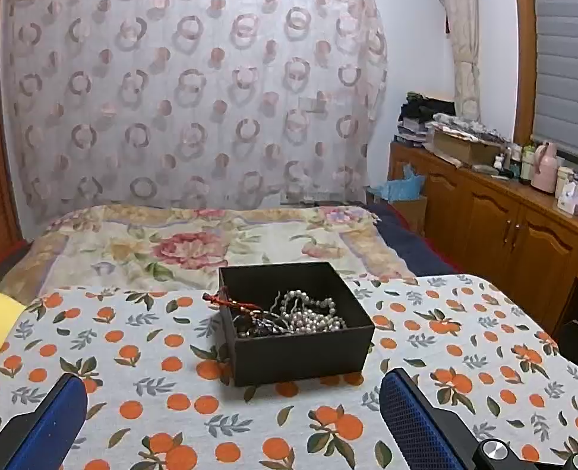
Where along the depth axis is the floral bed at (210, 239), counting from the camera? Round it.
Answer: 128 cm.
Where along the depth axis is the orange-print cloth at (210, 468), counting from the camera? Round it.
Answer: 22 cm.
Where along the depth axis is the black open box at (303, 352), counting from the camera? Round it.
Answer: 31 cm.
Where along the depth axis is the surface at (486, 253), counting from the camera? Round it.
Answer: 158 cm.
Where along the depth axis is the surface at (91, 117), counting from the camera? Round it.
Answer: 181 cm.
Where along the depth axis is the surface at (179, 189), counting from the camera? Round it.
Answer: 212 cm.
